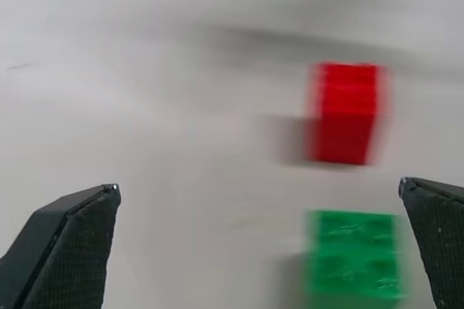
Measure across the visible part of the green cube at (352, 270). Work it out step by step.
Actual size ≈ 3.2 cm
Endpoints: (305, 267), (398, 273)
Size in the image = √((398 - 305)² + (273 - 267)²) = 93 px
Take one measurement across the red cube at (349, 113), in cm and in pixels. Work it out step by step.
Actual size ≈ 3.0 cm
Endpoints: (313, 109), (376, 116)
Size in the image = √((376 - 313)² + (116 - 109)²) = 63 px
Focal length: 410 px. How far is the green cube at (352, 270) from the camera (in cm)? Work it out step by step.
Depth = focal length · actual size / size in the image = 410 · 3.2 / 93 = 14.1 cm
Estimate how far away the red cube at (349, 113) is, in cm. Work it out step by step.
Depth = focal length · actual size / size in the image = 410 · 3.0 / 63 = 19.5 cm
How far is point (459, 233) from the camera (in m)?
0.079
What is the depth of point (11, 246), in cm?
6.8
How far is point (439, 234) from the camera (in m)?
0.086
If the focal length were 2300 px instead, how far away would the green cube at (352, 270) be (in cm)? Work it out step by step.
Depth = focal length · actual size / size in the image = 2300 · 3.2 / 93 = 79.1 cm
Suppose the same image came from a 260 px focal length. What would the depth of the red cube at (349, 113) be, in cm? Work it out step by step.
Depth = focal length · actual size / size in the image = 260 · 3.0 / 63 = 12.4 cm
